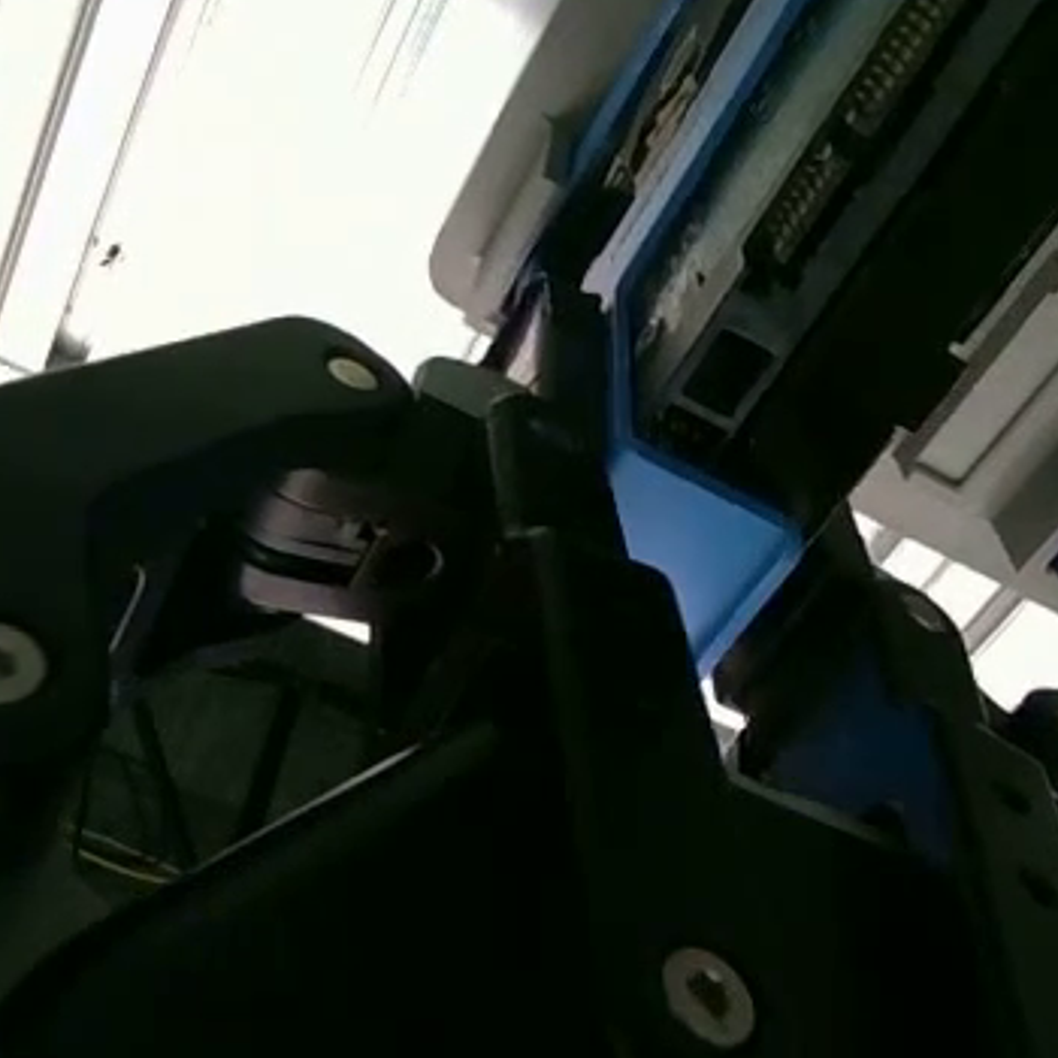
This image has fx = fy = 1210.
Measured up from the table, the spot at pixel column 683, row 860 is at 20.8 cm.
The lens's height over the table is 25.7 cm.
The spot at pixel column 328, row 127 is 0.0 cm above the table.
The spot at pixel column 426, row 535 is 16.6 cm above the table.
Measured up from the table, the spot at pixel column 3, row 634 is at 20.4 cm.
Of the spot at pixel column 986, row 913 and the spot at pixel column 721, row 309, the spot at pixel column 986, row 913 is higher.
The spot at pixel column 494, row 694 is 19.0 cm above the table.
